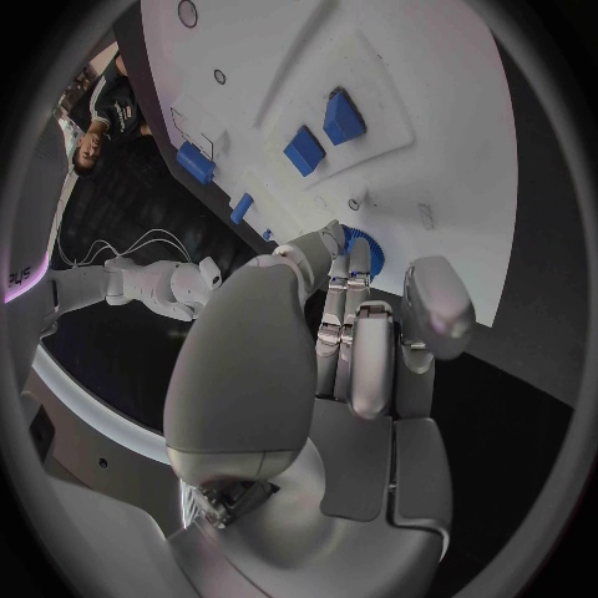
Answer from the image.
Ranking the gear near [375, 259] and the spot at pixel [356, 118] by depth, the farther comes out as the gear near [375, 259].
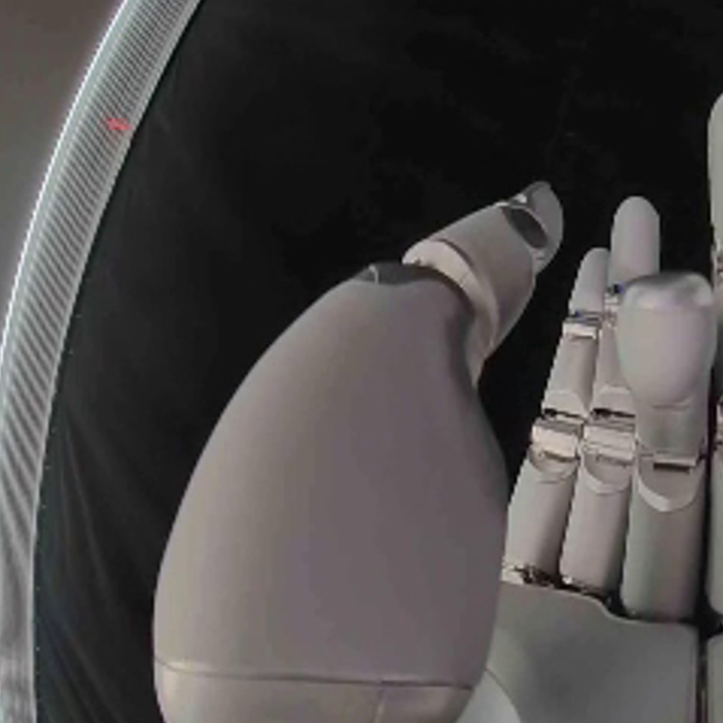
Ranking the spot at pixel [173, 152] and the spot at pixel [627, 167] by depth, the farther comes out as the spot at pixel [173, 152].
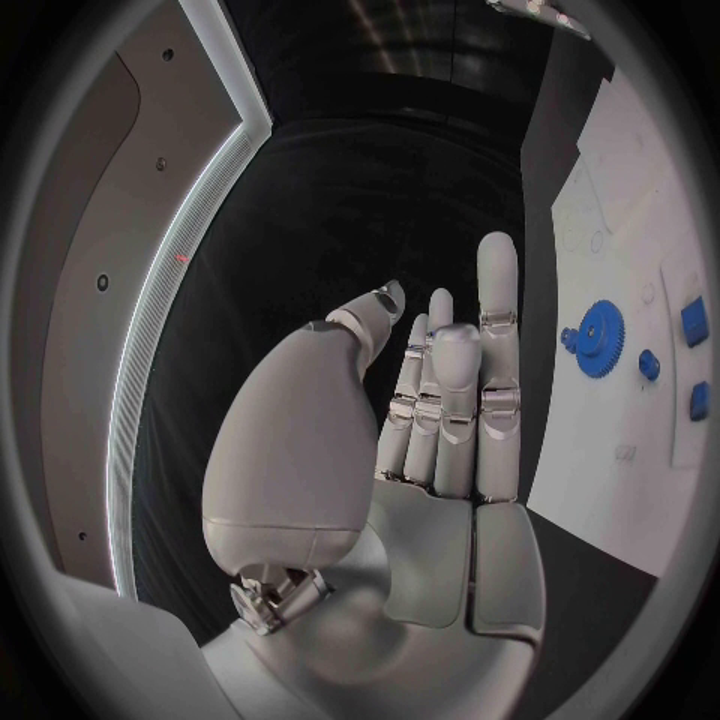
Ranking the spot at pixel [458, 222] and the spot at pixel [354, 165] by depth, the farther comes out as the spot at pixel [354, 165].
